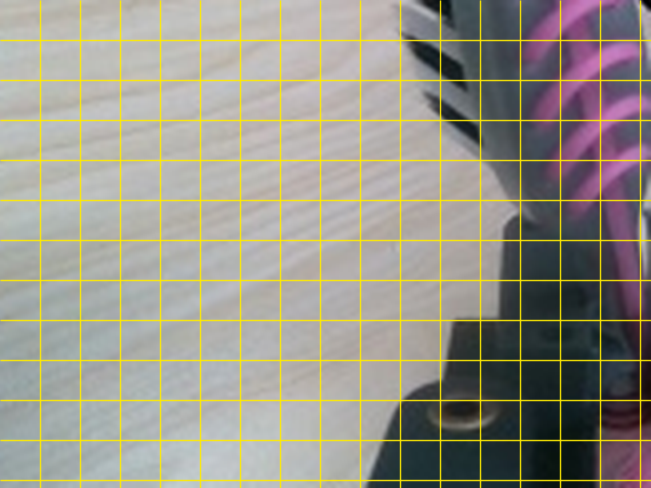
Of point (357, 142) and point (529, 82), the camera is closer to point (529, 82).
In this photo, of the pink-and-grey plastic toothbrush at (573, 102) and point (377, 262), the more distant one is point (377, 262).
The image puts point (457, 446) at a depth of 0.067 m.
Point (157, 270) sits 0.257 m from the camera.
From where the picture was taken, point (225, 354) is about 0.249 m away.
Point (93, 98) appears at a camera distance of 0.288 m.
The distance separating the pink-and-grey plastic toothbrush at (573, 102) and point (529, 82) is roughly 0.005 m.
